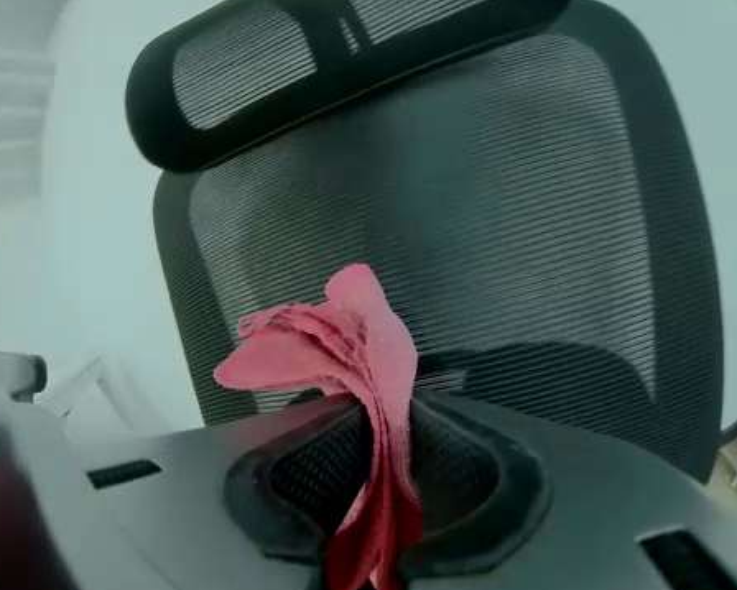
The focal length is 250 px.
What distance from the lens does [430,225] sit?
145mm

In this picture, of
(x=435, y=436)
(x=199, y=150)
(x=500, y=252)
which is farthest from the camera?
(x=199, y=150)

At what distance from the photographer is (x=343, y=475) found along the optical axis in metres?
0.086

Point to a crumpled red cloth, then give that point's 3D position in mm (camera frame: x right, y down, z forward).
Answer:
(390,391), at (8, 39, 98)

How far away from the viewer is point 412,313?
15.1 cm

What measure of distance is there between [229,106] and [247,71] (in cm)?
3.1

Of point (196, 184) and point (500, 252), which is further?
point (196, 184)

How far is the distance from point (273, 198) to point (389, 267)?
116mm

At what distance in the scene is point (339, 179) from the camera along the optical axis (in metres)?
0.168

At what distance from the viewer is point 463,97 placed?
13.2 cm

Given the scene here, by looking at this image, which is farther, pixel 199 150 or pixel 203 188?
pixel 203 188

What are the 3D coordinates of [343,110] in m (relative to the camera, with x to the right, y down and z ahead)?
(-0.023, -0.143, 0.165)

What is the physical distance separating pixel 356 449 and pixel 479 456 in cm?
4.9

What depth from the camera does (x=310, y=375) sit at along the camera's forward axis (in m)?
0.105

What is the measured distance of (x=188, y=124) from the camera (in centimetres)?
15.9

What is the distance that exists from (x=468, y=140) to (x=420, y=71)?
0.068m

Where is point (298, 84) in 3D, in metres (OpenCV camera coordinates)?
(-0.057, -0.156, 0.148)

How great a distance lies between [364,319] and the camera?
0.336 ft
